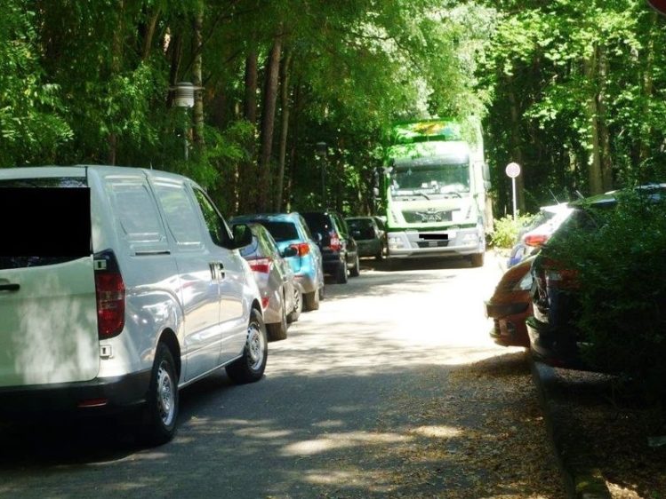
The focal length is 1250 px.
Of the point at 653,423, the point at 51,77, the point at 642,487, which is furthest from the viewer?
the point at 51,77

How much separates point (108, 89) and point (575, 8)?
22.7 meters

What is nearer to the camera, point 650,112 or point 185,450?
point 185,450

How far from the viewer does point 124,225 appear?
8.44 meters

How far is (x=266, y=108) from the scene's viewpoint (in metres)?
30.2

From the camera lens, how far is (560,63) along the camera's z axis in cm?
3982

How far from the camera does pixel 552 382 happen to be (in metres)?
9.99

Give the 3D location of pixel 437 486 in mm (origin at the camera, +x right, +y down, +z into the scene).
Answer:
(604, 1364, 7176)

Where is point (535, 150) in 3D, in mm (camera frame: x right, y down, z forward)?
(9377, -4586, 57660)

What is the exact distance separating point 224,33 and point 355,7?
11.5 feet

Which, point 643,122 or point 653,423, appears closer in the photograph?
point 653,423

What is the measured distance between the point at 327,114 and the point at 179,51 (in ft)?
65.3

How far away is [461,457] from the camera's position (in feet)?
26.1

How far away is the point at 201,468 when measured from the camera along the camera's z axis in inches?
312

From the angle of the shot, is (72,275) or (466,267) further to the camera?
(466,267)

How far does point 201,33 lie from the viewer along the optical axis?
24.9 metres

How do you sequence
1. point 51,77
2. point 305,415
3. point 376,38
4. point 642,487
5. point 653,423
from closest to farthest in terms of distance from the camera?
point 642,487, point 653,423, point 305,415, point 51,77, point 376,38

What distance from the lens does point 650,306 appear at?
694 cm

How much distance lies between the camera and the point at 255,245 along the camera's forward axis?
50.9 ft

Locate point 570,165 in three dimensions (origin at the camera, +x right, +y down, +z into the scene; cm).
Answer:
(1156, -409, 6072)

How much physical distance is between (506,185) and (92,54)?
45.6 m

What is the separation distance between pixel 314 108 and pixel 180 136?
723 inches

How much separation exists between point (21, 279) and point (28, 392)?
2.32 ft
